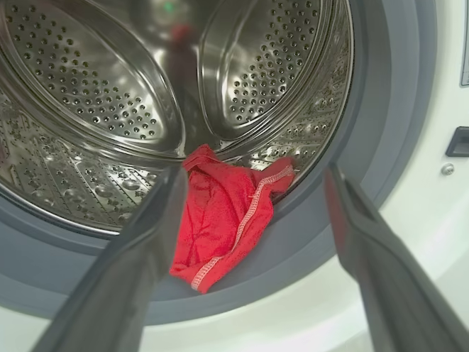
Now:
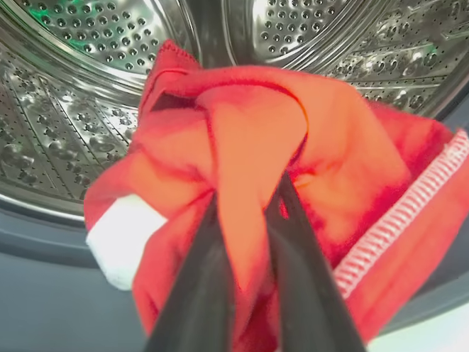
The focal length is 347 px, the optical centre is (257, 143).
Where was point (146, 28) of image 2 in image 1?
[141, 104]
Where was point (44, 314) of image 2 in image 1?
[69, 278]
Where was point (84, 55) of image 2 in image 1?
[92, 124]
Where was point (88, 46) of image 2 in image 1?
[96, 118]
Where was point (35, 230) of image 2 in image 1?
[63, 234]
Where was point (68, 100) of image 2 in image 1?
[78, 159]
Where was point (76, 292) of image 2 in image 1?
hidden
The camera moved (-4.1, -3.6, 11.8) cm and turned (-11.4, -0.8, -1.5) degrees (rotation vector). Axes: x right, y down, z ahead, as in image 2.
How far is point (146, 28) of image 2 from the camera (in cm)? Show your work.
Same point in image 1: (141, 104)
Lens distortion: small
Without the rotation = (141, 104) rotated by (11.4, 0.8, 1.5) degrees = (143, 29)
Shift in x = 143 - 146 = -3 px, too small to triangulate
Depth by eye ≈ 44.2 cm
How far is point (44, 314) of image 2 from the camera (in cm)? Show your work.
Same point in image 1: (69, 278)
Lens distortion: too large to triangulate
Depth by eye ≈ 16.2 cm
